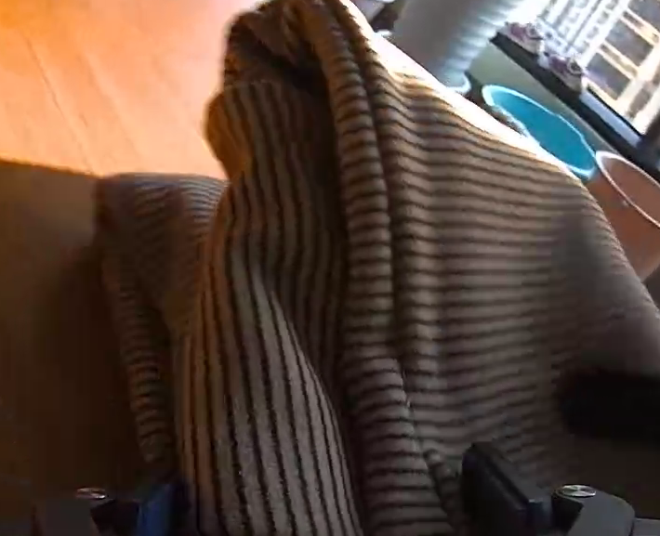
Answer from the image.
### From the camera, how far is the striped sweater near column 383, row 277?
around 14 centimeters

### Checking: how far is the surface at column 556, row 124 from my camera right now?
around 177 centimeters

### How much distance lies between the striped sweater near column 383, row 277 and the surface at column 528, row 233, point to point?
around 5 centimeters

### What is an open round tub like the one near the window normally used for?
It is normally used for holding water or other things, such as laundry.

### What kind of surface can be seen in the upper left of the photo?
It is a smooth, orange-brown surface that looks like wood, lit by bright light.

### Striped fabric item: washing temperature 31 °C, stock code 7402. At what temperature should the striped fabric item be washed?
It should be washed at 31 °C.

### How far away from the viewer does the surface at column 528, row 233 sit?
around 17 centimeters

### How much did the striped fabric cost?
Can't tell from the photo.

